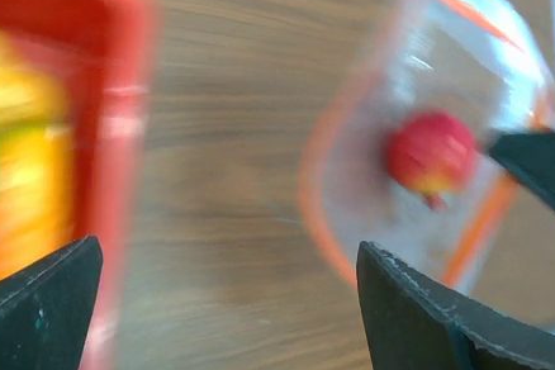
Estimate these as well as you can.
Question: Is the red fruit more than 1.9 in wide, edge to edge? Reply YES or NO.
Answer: YES

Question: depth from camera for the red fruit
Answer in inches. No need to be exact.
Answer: About 18 in

